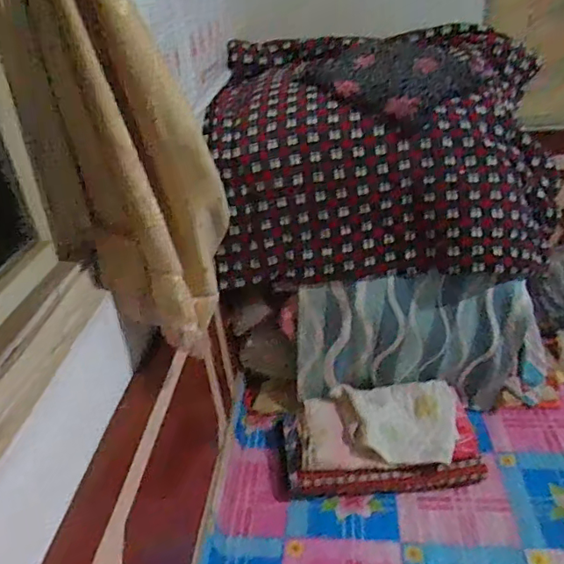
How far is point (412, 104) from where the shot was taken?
43.97 inches

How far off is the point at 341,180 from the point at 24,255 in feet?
2.26

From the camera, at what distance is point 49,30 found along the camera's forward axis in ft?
1.95

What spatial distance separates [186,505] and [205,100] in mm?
914

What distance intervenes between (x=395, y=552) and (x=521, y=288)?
2.055ft

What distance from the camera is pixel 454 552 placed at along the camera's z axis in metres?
1.11

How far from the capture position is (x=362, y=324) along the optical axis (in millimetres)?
1259

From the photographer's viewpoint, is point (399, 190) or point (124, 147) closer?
point (124, 147)

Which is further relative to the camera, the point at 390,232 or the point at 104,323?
the point at 390,232

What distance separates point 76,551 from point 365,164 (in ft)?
2.86

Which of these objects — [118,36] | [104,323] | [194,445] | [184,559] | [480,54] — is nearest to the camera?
[118,36]

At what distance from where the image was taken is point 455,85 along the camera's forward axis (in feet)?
3.64

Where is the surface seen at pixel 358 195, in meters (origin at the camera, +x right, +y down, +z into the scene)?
(0.170, -0.194, 1.149)

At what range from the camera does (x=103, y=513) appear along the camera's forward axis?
0.70 m

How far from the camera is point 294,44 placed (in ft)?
4.76

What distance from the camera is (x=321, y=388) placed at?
132.7 centimetres

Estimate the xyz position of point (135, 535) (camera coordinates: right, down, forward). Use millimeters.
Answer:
(-270, 467, 962)

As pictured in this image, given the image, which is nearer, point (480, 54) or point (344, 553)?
point (344, 553)

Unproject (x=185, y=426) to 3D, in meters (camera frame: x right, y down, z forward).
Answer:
(-0.209, 0.313, 1.127)

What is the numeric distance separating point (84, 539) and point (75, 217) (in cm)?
41.3

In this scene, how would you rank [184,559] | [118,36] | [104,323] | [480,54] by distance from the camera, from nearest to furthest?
[118,36], [104,323], [184,559], [480,54]

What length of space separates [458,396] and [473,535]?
30.4cm

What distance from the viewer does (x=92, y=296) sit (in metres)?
0.69
